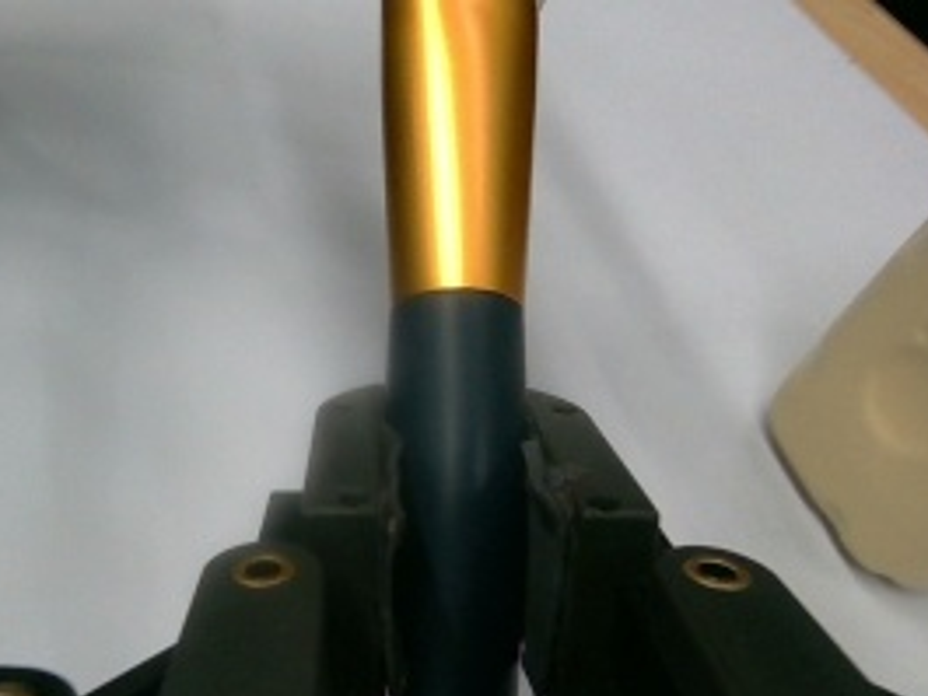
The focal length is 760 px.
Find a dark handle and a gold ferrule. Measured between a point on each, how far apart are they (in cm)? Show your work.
Dark handle: at (460, 526), depth: about 9.0 cm
Gold ferrule: at (460, 145), depth: about 9.5 cm
Offset across the image: about 4.7 cm
Depth offset = 9.5 - 9.0 = 0.5 cm
Straight-line distance = sqrt(offset across the image^2 + depth offset^2) = sqrt(4.7^2 + 0.5^2) = 4.7 cm
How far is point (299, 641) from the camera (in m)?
0.062
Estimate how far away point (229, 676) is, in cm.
5.8
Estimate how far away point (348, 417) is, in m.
0.099
